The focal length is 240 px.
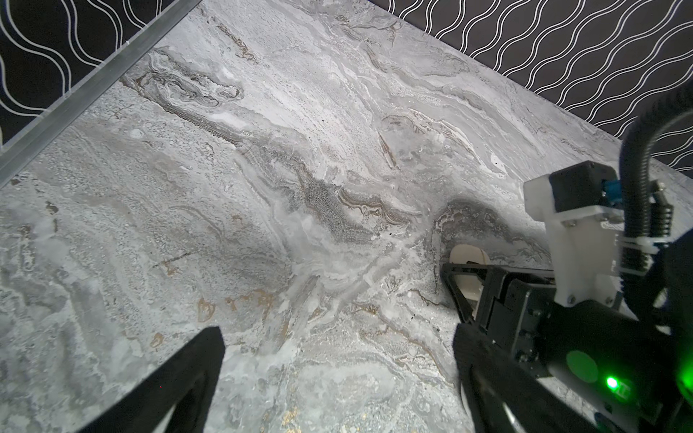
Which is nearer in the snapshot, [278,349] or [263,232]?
[278,349]

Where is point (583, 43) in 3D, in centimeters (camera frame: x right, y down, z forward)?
(44.5, -27.1, 44.3)

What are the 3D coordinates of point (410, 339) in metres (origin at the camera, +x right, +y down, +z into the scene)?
(0.066, 0.121, 0.229)

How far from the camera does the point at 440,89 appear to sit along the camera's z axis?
0.40m

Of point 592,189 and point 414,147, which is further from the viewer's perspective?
point 414,147

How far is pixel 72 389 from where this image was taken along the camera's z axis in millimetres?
155

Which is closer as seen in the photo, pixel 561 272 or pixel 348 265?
pixel 561 272

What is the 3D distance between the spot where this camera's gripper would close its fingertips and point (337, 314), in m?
0.13

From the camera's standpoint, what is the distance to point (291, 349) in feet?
0.65

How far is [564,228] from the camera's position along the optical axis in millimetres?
166

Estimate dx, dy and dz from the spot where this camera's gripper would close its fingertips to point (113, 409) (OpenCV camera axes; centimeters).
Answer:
(-5.6, -0.3, -3.4)

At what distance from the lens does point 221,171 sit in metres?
0.24

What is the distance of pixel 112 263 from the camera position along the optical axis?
0.19 meters

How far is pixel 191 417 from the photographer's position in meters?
0.08

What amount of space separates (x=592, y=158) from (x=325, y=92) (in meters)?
0.51

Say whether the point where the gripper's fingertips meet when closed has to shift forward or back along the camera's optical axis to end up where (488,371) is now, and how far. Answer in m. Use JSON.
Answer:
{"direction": "back", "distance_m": 0.019}

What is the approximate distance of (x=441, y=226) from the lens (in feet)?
0.95

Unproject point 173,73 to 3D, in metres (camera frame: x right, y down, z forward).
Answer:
(-0.182, -0.131, 0.264)

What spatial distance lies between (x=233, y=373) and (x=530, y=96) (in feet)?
2.05

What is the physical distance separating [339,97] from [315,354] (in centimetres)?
27.7

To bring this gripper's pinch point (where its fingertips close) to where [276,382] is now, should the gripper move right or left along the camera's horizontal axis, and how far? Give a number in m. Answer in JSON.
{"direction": "left", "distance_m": 0.049}

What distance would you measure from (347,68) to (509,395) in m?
0.37

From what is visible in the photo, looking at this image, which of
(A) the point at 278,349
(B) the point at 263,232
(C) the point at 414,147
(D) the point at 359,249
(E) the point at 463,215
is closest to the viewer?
(A) the point at 278,349

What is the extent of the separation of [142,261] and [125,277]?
0.01m

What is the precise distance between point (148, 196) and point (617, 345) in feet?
1.11

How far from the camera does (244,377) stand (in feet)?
0.60

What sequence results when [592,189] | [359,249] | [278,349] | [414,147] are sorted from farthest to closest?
[414,147]
[359,249]
[278,349]
[592,189]
